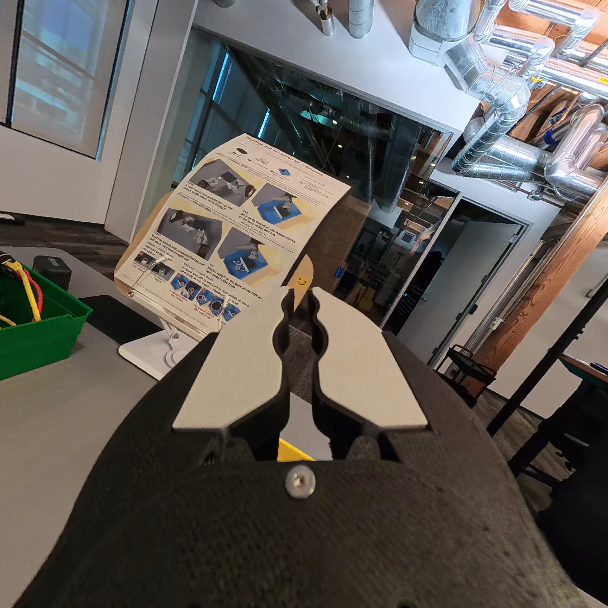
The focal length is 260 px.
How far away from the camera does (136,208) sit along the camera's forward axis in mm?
3019

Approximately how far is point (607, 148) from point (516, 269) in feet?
4.887

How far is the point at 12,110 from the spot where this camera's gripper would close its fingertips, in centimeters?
345.6

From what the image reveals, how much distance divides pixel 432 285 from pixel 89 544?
5033mm

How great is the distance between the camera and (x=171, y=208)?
494 mm

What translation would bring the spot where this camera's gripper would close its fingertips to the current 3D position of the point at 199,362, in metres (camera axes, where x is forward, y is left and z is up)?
(-0.062, 0.033, -0.026)

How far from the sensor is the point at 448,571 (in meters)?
0.040

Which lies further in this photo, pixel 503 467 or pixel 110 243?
pixel 110 243

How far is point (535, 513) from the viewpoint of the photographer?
1.881 m

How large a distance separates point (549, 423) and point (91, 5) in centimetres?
501.8

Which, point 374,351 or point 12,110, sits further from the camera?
point 12,110

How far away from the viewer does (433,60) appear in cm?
217.4

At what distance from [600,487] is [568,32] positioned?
3117 millimetres

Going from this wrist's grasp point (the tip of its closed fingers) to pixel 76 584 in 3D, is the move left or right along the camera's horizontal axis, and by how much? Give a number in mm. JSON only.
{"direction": "left", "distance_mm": 33}

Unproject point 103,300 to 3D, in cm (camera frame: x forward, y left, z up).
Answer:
(63.7, 50.2, 1.0)

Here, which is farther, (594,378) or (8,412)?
(594,378)

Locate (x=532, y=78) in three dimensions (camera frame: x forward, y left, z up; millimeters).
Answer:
(2082, -1867, 1844)

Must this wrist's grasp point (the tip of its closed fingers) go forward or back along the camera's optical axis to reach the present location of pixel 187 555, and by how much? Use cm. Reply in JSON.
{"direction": "back", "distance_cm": 10.4}

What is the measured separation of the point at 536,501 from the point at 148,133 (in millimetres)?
5018

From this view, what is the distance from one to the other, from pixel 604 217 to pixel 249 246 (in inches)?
122.87

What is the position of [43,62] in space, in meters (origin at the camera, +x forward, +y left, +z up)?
(2.116, 2.163, 2.003)

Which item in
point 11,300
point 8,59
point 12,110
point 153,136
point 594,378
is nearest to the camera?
point 11,300

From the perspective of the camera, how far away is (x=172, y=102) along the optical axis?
288.3 cm

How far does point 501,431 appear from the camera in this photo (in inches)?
119.83

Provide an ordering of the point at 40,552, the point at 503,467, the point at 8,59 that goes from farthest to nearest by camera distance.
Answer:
the point at 8,59 > the point at 40,552 > the point at 503,467

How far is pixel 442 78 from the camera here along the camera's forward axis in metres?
2.208

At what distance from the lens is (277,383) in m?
0.075
